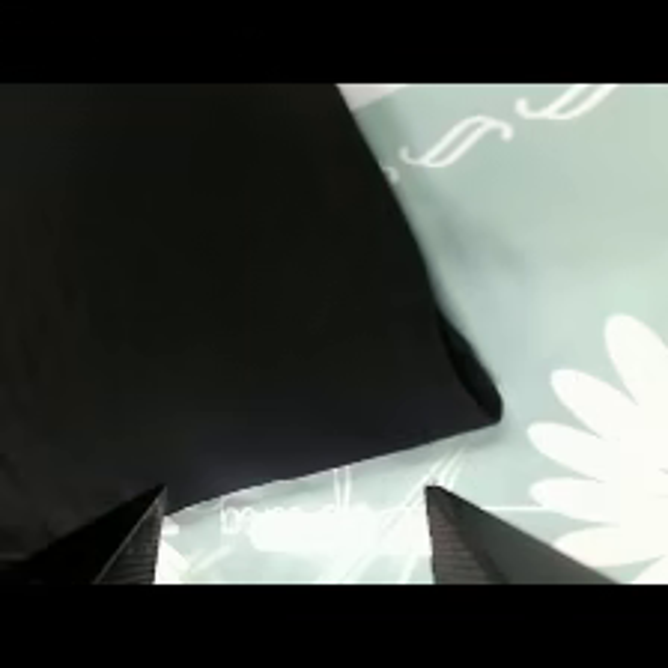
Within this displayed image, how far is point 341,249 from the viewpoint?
22.4cm

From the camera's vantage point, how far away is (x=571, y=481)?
221mm

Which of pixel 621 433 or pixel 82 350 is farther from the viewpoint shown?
pixel 82 350

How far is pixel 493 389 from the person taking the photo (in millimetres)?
220

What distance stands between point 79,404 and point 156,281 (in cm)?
10.1

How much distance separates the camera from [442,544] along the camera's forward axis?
17.9cm

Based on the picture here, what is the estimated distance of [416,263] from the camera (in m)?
0.213

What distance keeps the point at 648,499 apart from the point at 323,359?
0.113m

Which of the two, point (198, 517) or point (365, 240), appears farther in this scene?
point (198, 517)

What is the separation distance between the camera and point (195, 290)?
0.268 metres

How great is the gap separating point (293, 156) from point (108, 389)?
159 mm

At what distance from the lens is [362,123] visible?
0.202 m

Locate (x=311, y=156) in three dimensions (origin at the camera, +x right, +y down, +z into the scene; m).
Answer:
(0.007, -0.067, 0.215)

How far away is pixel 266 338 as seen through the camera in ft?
0.851

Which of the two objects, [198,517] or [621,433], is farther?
[198,517]

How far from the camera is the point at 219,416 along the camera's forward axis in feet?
0.962

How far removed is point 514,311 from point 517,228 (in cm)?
2.6

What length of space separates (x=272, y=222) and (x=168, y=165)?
0.047 meters

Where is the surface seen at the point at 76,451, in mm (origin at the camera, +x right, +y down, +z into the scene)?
(-115, 43, 368)

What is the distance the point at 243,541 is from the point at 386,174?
0.649 ft

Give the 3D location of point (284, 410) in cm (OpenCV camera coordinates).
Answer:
(-0.2, 1.5, 27.2)
